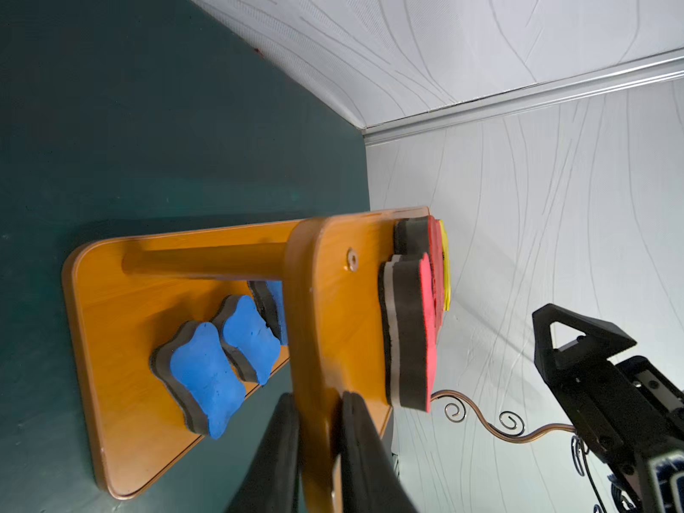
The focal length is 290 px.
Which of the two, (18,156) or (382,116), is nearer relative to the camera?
(18,156)

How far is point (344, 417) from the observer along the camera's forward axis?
0.240 feet

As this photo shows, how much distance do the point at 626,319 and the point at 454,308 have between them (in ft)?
0.887

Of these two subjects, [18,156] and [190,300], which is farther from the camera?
[190,300]

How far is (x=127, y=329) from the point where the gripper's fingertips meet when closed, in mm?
133

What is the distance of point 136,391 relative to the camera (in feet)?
0.528

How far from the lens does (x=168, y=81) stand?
0.189 meters

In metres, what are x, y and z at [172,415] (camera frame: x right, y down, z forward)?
(-0.110, 0.096, 0.181)

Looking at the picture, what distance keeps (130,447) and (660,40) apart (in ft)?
2.371

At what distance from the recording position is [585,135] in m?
0.514

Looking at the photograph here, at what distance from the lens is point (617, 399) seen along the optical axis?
222mm

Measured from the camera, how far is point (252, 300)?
23.5 cm

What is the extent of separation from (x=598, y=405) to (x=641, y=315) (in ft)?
1.449

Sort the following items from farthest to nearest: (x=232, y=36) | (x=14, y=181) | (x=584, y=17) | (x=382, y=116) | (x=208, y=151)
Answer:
(x=382, y=116)
(x=584, y=17)
(x=232, y=36)
(x=208, y=151)
(x=14, y=181)

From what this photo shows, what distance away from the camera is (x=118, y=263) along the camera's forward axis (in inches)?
6.11

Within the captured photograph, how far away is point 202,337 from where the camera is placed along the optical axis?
18.5 cm

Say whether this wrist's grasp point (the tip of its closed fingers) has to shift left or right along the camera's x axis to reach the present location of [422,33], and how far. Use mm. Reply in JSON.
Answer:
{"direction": "right", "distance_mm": 94}

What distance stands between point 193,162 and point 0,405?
0.524 ft

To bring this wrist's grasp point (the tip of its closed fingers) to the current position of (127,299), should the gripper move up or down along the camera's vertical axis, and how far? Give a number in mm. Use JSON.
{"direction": "up", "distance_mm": 25}

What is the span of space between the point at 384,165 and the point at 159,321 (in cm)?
53.4

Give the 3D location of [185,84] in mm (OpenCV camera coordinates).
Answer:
(-117, -120, 202)

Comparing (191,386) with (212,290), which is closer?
(191,386)

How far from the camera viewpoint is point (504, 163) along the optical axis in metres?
0.550

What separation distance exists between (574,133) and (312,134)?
0.460 metres

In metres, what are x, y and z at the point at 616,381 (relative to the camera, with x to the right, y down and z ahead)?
(0.198, 0.085, 0.225)

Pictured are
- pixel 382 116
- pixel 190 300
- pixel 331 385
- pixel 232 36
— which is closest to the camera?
pixel 331 385

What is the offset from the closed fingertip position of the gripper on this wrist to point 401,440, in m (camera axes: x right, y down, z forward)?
(0.147, 0.365, 0.618)
